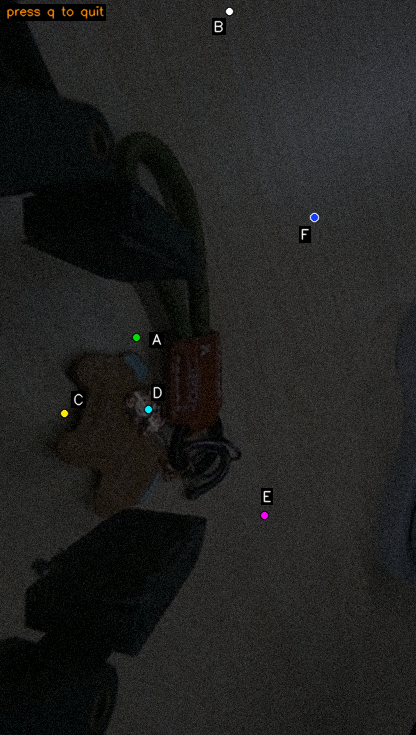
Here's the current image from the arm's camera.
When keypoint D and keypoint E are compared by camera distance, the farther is keypoint E.
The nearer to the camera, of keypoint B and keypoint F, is keypoint B.
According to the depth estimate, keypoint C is 12.2 centimetres from the camera.
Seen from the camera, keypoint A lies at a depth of 13.3 centimetres.
